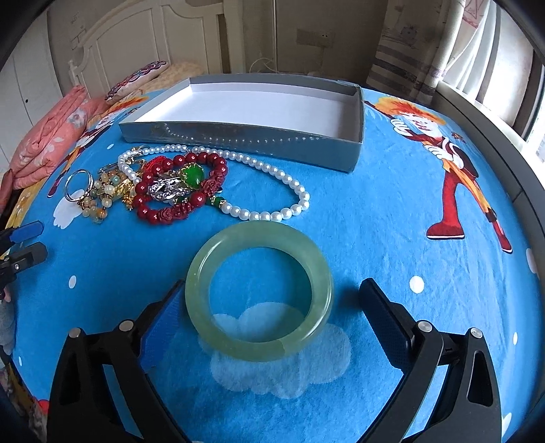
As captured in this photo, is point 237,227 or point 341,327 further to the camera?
point 237,227

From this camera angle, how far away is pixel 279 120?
0.727 ft

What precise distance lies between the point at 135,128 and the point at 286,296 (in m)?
0.25

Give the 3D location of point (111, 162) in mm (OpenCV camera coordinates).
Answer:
(-212, -82, 204)

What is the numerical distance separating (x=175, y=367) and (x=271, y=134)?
17.8 centimetres

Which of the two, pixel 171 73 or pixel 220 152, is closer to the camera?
pixel 220 152

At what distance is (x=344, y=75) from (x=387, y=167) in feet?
3.17

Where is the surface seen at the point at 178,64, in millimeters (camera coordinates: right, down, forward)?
(-502, -842, 778)

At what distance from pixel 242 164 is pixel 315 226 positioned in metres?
0.09

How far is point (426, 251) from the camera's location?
125 millimetres

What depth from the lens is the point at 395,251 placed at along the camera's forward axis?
0.13m

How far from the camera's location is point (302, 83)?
256 millimetres

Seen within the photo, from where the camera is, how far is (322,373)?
0.09 metres

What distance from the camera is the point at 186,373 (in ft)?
0.29

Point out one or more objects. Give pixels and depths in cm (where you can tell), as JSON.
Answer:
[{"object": "pale green jade bangle", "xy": [259, 293]}, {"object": "empty grey box", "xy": [255, 112], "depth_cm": 23.5}, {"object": "pearl necklace", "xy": [267, 167]}]

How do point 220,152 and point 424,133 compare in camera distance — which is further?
point 424,133

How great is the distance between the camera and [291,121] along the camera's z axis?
0.718 feet

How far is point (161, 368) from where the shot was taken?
3.42 inches
